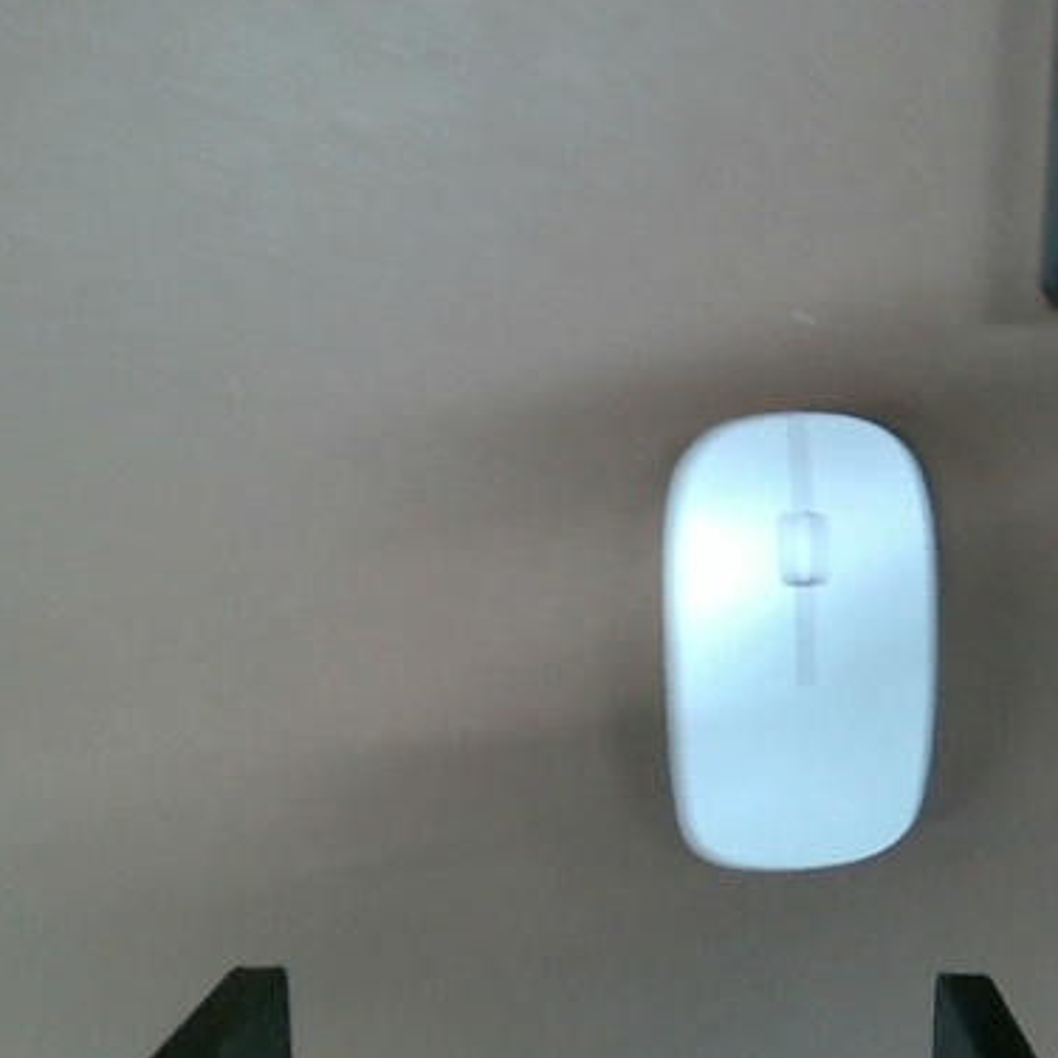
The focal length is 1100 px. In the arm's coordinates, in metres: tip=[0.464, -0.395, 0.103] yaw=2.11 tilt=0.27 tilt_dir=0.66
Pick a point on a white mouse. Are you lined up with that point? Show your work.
White mouse: pixel (799, 639)
Where the gripper would land: (624, 650)
Gap right in the picture ≈ 0.040 m
Gap up in the picture ≈ 0.017 m
Picture right, in the arm's axes = (cos(yaw), sin(yaw)) = (cos(2.11), sin(2.11)) = (-0.513, 0.858)
Picture up, in the arm's axes = (-sin(yaw), cos(yaw)) = (-0.858, -0.513)
Move = gap right * picture right + gap up * picture up = 0.040 * (-0.513, 0.858) + 0.017 * (-0.858, -0.513) = (-0.035, 0.026) m
Goal = tip + move = (0.464, -0.395) + (-0.035, 0.026) = (0.429, -0.369) m
Length of the move = sqrt((-0.035)^2 + 0.026^2) = 0.044 m
Lined up (within 0.02 m)? 0.044 >= 0.02, so no
